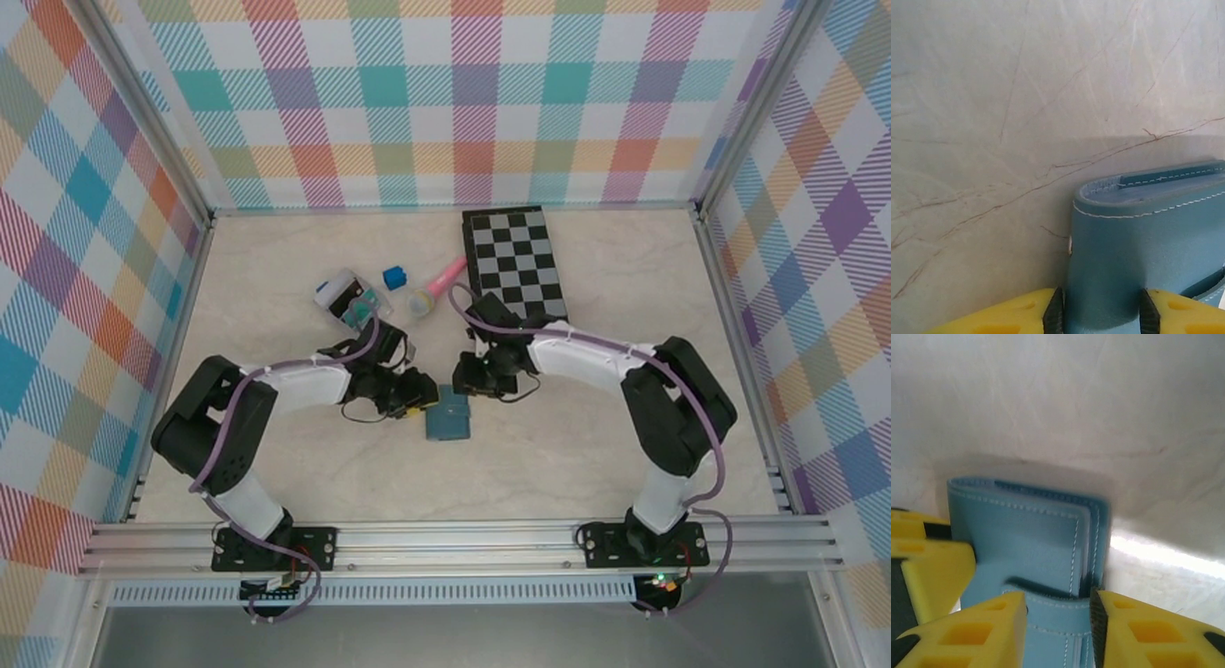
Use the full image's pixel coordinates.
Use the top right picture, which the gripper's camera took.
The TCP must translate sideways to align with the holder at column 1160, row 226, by 16 millimetres right.
